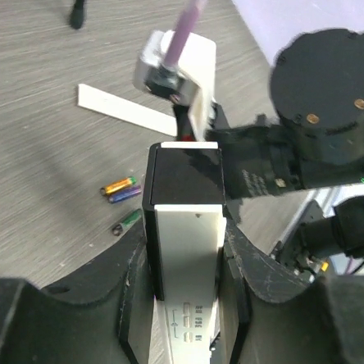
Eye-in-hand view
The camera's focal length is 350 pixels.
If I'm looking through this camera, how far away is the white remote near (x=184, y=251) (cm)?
10.8 centimetres, roughly.
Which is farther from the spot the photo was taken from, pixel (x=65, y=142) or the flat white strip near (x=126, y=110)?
My answer is the flat white strip near (x=126, y=110).
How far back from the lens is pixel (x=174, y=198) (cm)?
I'd estimate 9.8 centimetres.
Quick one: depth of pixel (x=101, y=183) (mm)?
Approximately 382 millimetres.
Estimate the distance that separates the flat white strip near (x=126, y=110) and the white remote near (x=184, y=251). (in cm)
Roughly 35.8 centimetres.
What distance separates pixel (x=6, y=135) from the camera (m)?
Depth: 0.332 metres.
